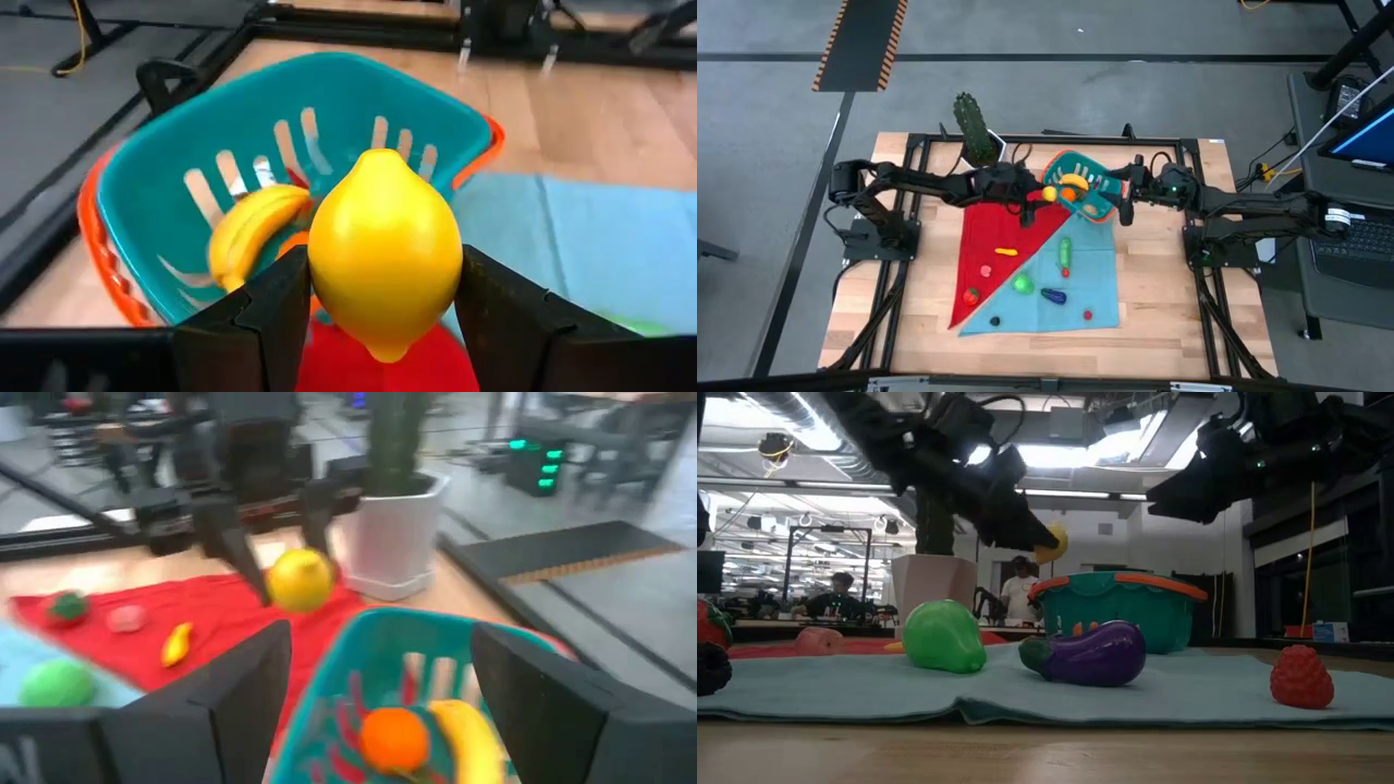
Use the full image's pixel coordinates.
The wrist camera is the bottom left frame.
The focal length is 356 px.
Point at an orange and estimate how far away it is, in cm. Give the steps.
Position in the image: (394, 739)
Opposite edges: (359, 739), (428, 739)
Apparent span = 428 - 359 = 69 px
Physical span ≈ 5.3 cm
Distance = focal length × physical span / apparent span = 356 × 5.3 / 69 = 27.3 cm
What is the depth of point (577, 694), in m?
0.066
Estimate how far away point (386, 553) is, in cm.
43.1
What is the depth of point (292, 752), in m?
0.189
